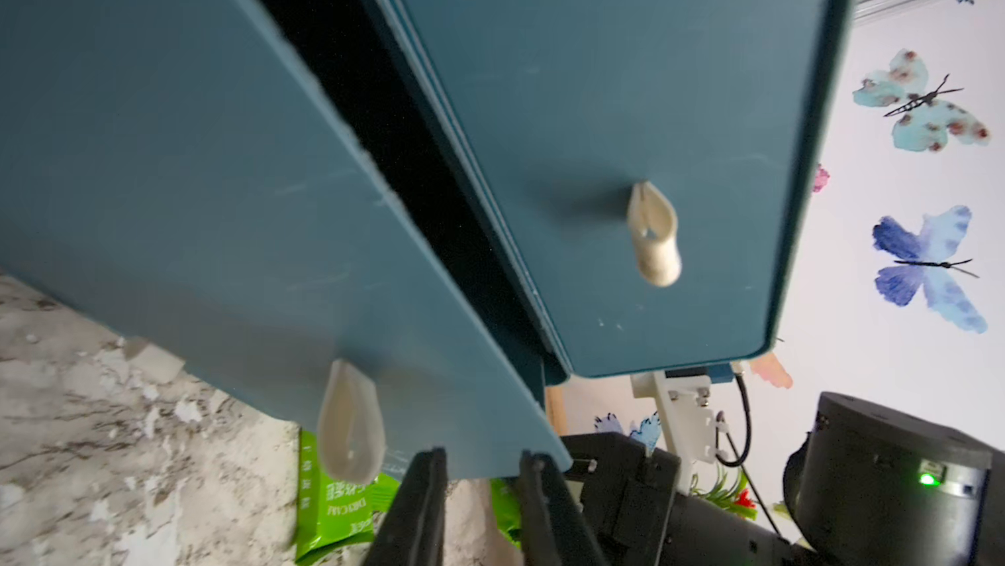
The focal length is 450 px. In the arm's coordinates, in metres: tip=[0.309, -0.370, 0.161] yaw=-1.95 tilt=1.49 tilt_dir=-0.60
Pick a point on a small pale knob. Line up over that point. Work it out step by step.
Small pale knob: at (650, 211)
Where the gripper would land: (4, 547)
Gap right in the picture ~ -0.023 m (measured in the arm's xy plane; from this camera angle, the point appears right of the landing spot)
Gap up in the picture ~ 0.036 m
Picture right, in the arm's axes = (cos(yaw), sin(yaw)) = (cos(-1.95), sin(-1.95)) = (-0.370, -0.929)
Picture up, in the arm's axes = (-sin(yaw), cos(yaw)) = (0.929, -0.370)
Move = gap right * picture right + gap up * picture up = -0.023 * (-0.370, -0.929) + 0.036 * (0.929, -0.370) = (0.042, 0.008) m
Target = tip + move = (0.309, -0.370) + (0.042, 0.008) = (0.351, -0.362) m
Length of the move = sqrt(0.042**2 + 0.008**2) = 0.043 m
Lined up before moving (within 0.02 m)? 0.043 >= 0.02, so no
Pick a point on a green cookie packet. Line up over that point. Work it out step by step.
Green cookie packet: at (337, 504)
Where the gripper would land: (4, 547)
Gap right in the picture ~ 0.123 m
Gap up in the picture ~ 0.048 m
Picture right, in the arm's axes = (cos(yaw), sin(yaw)) = (cos(-1.95), sin(-1.95)) = (-0.370, -0.929)
Picture up, in the arm's axes = (-sin(yaw), cos(yaw)) = (0.929, -0.370)
Move = gap right * picture right + gap up * picture up = 0.123 * (-0.370, -0.929) + 0.048 * (0.929, -0.370) = (-0.001, -0.132) m
Target = tip + move = (0.309, -0.370) + (-0.001, -0.132) = (0.308, -0.502) m
Length of the move = sqrt((-0.001)**2 + (-0.132)**2) = 0.132 m
Lined up before moving (within 0.02 m)? 0.132 >= 0.02, so no
